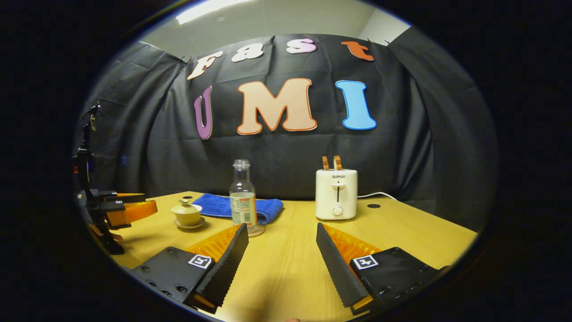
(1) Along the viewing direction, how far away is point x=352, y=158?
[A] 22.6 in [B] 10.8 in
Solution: A
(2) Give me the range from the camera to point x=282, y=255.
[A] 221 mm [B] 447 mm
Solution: A
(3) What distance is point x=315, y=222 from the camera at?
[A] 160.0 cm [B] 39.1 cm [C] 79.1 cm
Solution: B
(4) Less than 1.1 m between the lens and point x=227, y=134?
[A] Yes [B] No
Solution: A
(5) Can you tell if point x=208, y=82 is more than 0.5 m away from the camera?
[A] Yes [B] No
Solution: A
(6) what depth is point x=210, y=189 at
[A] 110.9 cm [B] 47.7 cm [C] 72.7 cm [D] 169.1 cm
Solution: C
